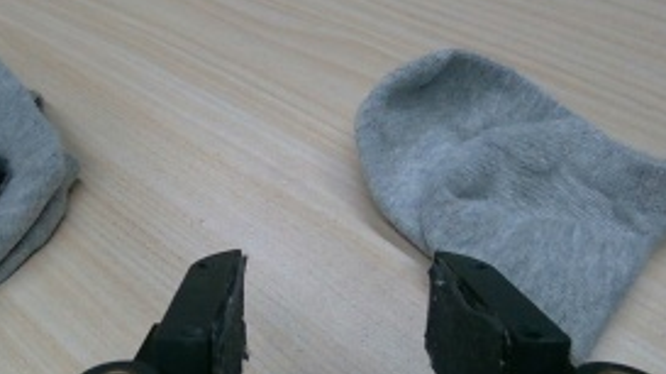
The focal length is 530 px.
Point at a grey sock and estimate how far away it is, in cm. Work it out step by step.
Location: (506, 184)
Edge pixels: (395, 74), (648, 253)
Size in the image = √((648 - 395)² + (253 - 74)²) = 310 px
Actual size ≈ 8.8 cm
Depth = focal length · actual size / size in the image = 530 · 8.8 / 310 = 15.0 cm
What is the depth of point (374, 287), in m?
0.154
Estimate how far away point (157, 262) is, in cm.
16.2
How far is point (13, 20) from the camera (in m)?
0.240
